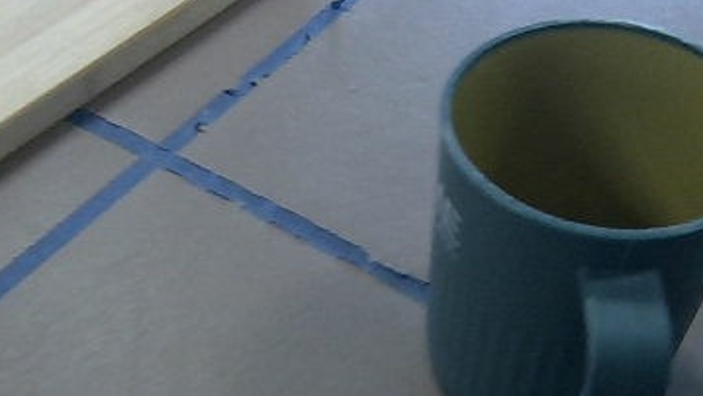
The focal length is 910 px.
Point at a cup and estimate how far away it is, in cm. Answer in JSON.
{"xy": [608, 151], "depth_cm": 27.8}
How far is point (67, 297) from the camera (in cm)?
31.7
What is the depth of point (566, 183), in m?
0.289
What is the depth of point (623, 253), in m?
0.207
